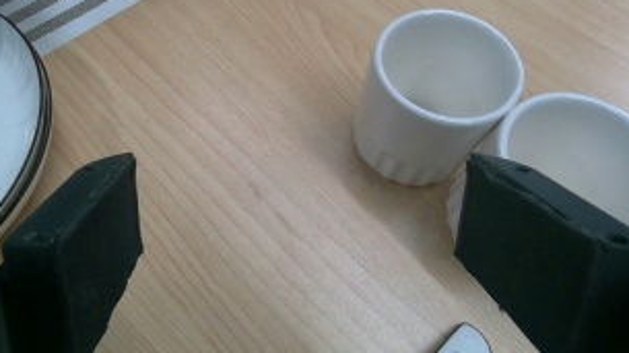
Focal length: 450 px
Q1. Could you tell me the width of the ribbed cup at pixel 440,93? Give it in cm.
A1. 5.8 cm.

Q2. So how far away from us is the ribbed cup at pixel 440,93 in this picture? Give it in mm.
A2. 232 mm.

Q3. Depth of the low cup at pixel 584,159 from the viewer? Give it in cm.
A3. 19.0 cm.

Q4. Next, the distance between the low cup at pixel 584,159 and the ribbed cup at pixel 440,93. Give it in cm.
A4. 7.1 cm.

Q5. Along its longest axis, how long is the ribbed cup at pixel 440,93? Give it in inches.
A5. 3.3 in.

